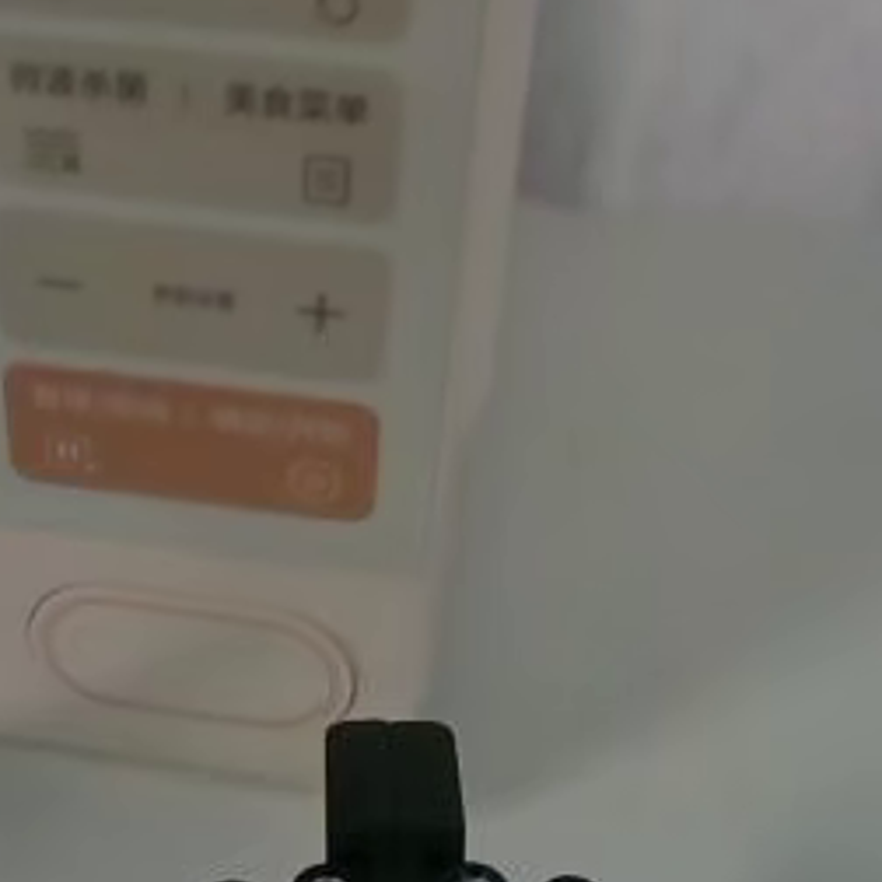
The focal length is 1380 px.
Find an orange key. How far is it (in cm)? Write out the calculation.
Pixel: (194, 442)
Endpoints: (7, 418), (375, 466)
Size in pixels = √((375 − 7)² + (466 − 418)²) = 371 px
True size ≈ 6.0 cm
Distance from the camera = focal length × true size / size in pixels = 1380 × 6.0 / 371 = 22.3 cm
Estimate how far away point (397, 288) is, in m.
0.204
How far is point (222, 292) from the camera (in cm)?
20.7
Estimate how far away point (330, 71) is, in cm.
18.7
